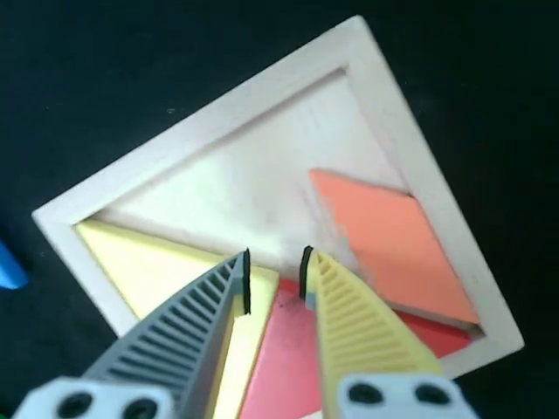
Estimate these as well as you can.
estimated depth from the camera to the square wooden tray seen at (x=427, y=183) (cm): 13
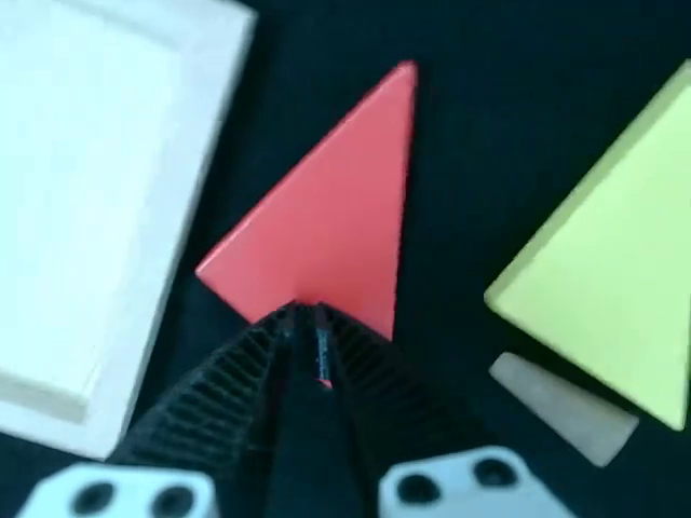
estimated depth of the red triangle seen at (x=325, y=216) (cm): 12
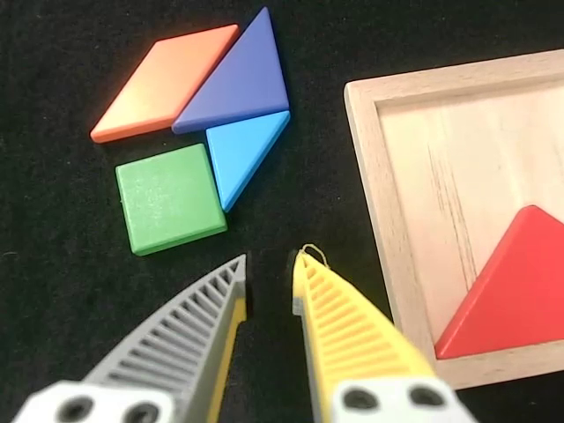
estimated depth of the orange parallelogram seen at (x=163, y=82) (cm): 16
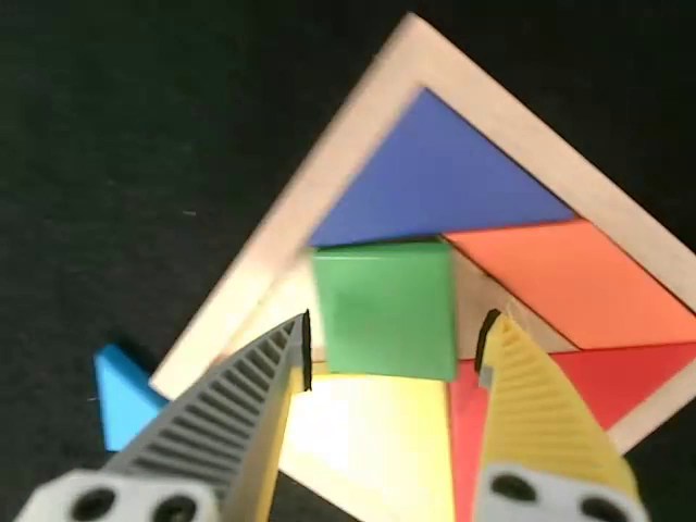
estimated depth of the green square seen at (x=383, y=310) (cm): 12
